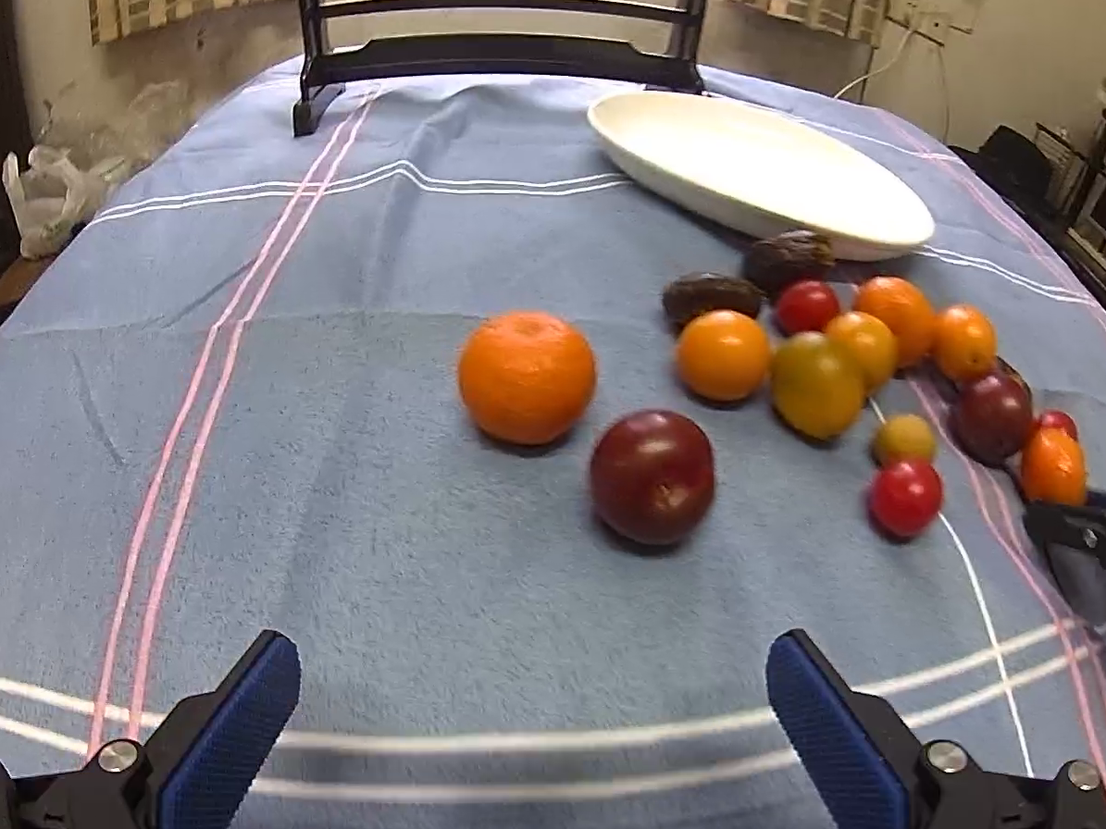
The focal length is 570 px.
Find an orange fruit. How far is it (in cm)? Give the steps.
Pixel: (526, 368)
Edge pixels: (459, 361), (592, 394)
Apparent span = √((592 - 459)² + (394 - 361)²) = 137 px
Actual span ≈ 4.3 cm
Depth = focal length · actual span / apparent span = 570 · 4.3 / 137 = 17.9 cm
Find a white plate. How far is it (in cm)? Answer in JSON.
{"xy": [747, 167], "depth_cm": 36.0}
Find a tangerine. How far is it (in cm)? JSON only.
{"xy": [721, 347], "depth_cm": 19.4}
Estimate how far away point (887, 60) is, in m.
0.841
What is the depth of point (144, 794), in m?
0.058
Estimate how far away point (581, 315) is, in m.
0.235
